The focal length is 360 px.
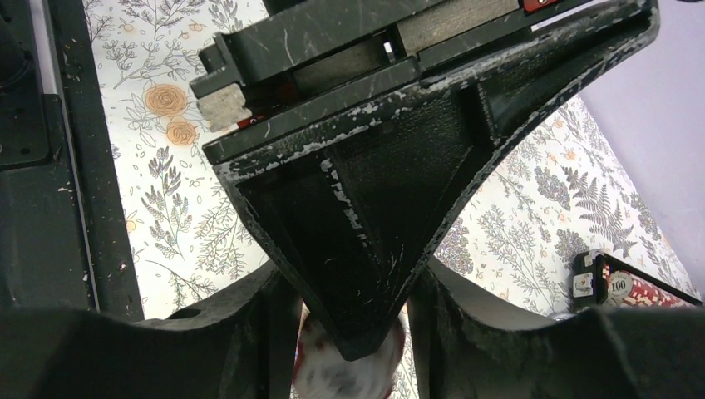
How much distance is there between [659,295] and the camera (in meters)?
0.432

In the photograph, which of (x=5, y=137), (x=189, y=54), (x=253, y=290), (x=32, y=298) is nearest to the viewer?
(x=253, y=290)

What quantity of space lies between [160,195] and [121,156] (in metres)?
0.051

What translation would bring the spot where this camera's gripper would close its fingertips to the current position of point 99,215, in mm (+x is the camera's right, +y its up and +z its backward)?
(-219, 8, -156)

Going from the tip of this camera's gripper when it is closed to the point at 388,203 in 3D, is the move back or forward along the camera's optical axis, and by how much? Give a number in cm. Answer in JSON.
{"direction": "back", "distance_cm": 5.1}

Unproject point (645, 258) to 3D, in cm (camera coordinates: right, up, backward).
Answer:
(42.6, -8.1, -52.3)

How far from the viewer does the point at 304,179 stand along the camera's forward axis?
3.62 inches

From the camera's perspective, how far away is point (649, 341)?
32mm

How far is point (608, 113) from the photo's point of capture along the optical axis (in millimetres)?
601

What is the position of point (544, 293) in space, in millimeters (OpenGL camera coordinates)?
(230, -109, -435)

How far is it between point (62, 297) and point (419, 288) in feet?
0.974

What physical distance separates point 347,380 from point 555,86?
11.8 centimetres

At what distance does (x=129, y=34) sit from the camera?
0.376 m

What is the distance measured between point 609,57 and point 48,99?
0.419 metres

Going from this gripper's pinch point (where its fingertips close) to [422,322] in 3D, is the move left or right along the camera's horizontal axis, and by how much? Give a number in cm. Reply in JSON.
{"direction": "right", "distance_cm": 2.0}

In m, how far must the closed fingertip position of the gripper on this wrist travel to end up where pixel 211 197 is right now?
0.236

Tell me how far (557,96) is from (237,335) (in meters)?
0.083

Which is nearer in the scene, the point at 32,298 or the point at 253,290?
the point at 253,290

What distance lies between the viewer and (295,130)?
0.077 meters

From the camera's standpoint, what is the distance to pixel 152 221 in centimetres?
31.5

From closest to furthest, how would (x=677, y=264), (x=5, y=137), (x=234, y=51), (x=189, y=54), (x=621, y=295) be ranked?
(x=234, y=51) < (x=5, y=137) < (x=189, y=54) < (x=621, y=295) < (x=677, y=264)

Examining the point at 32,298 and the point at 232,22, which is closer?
the point at 32,298

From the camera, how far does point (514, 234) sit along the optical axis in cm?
45.3

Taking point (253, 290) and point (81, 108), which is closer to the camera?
point (253, 290)

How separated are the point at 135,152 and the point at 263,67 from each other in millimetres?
322

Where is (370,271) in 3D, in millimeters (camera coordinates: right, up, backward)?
(4, -20, -107)

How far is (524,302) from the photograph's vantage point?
16.48 inches
